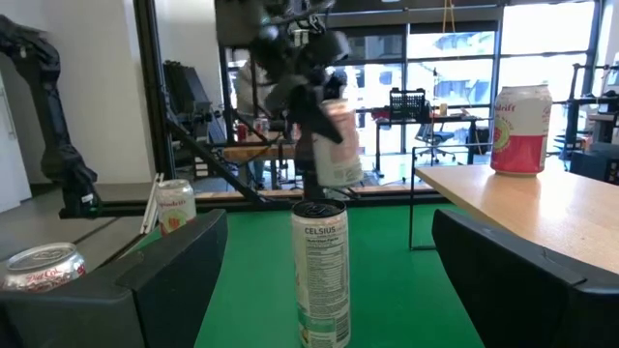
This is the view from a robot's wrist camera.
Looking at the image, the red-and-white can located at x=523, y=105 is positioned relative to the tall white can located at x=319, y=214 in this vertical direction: up.
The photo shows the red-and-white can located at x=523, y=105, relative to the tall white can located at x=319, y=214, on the right.
